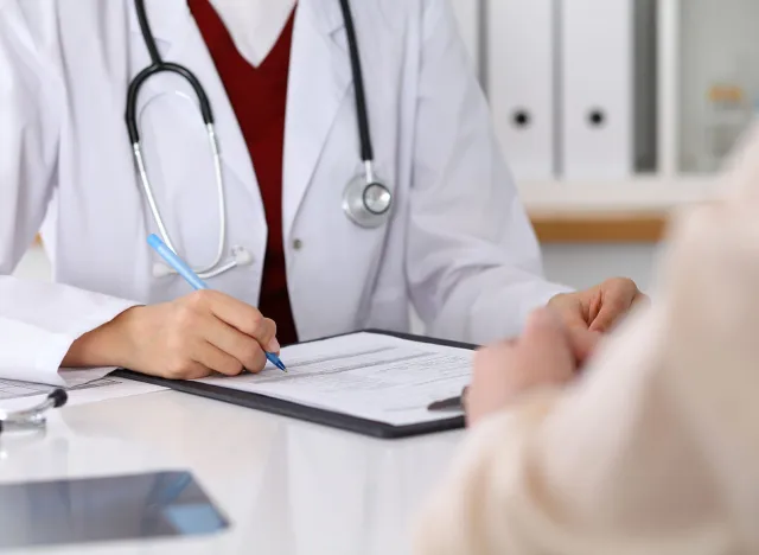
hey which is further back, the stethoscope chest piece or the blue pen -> the stethoscope chest piece
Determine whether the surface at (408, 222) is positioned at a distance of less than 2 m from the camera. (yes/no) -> yes
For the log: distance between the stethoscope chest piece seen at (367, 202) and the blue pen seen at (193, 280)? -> 0.28 m
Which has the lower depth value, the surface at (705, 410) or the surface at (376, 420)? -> the surface at (705, 410)
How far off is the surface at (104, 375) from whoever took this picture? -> 1.31 m
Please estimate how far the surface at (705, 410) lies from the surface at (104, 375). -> 0.67 m
